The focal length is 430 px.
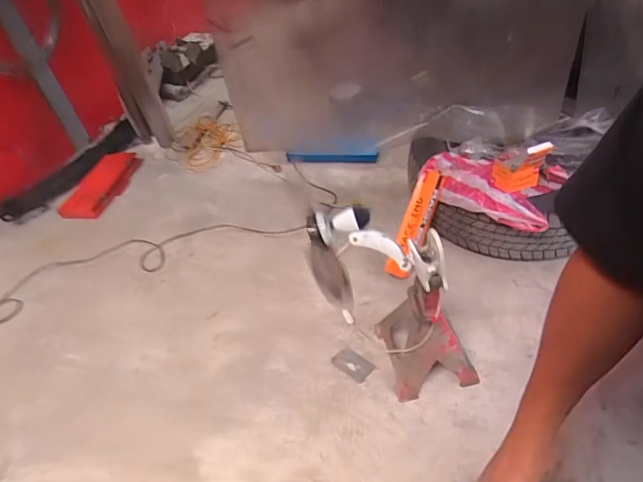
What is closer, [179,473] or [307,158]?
[179,473]

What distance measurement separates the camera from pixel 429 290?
39.44 inches

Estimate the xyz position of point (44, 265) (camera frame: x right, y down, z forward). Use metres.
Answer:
(-1.097, 0.098, 1.713)

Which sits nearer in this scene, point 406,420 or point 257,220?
point 406,420

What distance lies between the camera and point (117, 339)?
1432 millimetres

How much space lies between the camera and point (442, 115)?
1573mm

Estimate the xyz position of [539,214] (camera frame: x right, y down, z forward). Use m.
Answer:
(0.630, -0.076, 1.260)

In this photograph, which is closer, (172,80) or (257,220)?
(257,220)

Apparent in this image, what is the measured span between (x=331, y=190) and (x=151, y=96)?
901mm

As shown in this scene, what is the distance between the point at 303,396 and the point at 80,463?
619mm

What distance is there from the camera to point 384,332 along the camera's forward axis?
128.1 cm

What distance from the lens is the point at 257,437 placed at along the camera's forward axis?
3.805ft

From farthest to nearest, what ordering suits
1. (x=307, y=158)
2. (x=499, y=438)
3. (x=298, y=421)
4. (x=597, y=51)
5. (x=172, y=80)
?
(x=172, y=80), (x=307, y=158), (x=597, y=51), (x=298, y=421), (x=499, y=438)

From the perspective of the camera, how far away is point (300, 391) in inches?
49.22

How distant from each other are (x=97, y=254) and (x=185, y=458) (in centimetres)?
93.1

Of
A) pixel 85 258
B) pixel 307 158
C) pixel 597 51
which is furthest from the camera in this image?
pixel 307 158

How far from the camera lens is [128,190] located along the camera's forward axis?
1971 millimetres

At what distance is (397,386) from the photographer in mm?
1169

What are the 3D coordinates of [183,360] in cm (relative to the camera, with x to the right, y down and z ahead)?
(-43.0, 37.3, 134.9)

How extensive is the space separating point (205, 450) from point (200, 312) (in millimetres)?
469

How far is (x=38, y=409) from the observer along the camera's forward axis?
1.28m

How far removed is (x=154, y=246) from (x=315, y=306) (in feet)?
2.40

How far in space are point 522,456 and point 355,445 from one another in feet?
2.40
